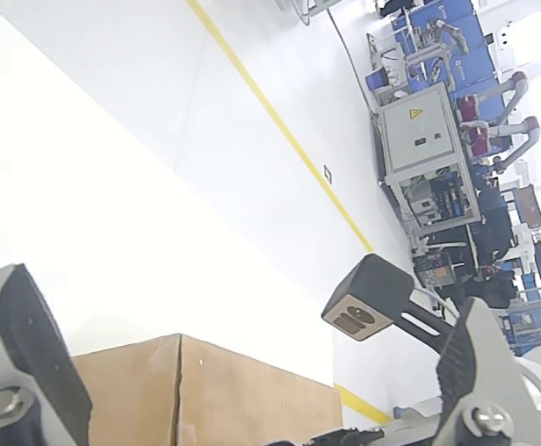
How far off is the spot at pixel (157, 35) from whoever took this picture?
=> About 187.6cm
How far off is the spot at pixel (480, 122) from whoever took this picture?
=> About 503.1cm
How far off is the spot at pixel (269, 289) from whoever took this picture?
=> About 78.9cm
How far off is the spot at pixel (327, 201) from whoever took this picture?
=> About 326.7cm
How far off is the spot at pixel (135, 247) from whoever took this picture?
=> About 53.1cm
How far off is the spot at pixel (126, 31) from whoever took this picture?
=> About 169.5cm
